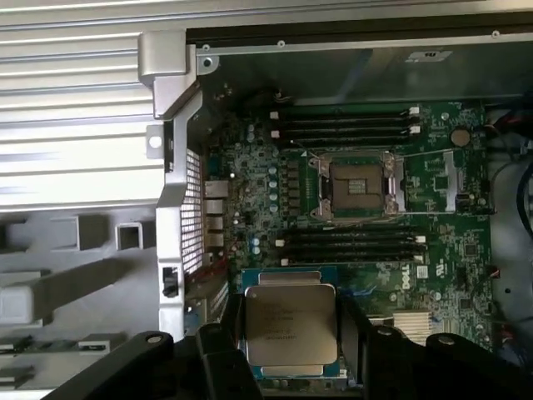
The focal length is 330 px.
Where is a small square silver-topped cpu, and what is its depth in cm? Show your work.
Location: (291, 318)
Edge pixels: (290, 285), (291, 365)
Size in pixels = √((291 − 290)² + (365 − 285)²) = 80 px
Actual size ≈ 3.4 cm
Depth = focal length × actual size / size in pixels = 330 × 3.4 / 80 = 14.0 cm
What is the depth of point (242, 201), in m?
0.368
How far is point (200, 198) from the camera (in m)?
0.323
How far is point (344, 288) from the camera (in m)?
0.361
